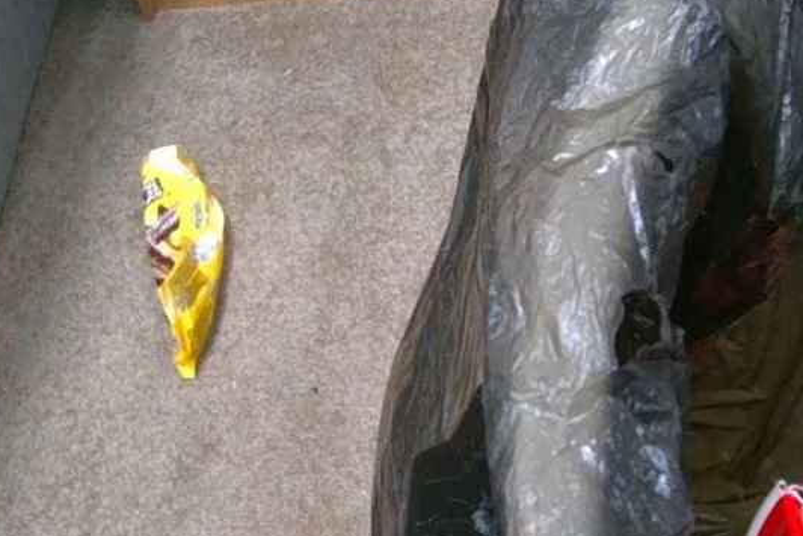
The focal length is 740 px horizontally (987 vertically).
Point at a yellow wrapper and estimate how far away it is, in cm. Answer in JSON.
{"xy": [181, 258], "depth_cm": 63.6}
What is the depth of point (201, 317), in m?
0.616
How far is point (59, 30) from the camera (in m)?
0.867
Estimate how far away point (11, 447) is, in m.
0.595
